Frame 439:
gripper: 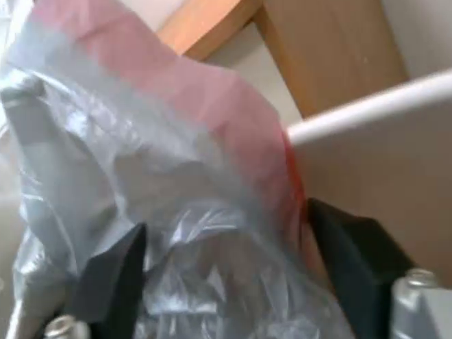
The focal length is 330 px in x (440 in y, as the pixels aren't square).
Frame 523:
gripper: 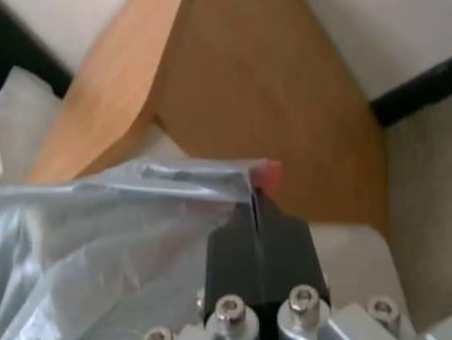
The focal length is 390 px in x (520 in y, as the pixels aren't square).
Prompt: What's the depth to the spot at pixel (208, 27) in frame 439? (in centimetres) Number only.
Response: 25.5

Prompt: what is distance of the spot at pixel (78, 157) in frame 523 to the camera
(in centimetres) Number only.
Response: 41.7

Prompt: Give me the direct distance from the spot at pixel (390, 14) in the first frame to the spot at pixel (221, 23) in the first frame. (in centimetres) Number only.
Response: 38.7

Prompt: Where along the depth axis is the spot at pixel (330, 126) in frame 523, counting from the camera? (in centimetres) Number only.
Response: 55.6

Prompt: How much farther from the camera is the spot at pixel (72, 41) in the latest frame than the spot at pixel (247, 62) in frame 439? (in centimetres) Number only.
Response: 48.7

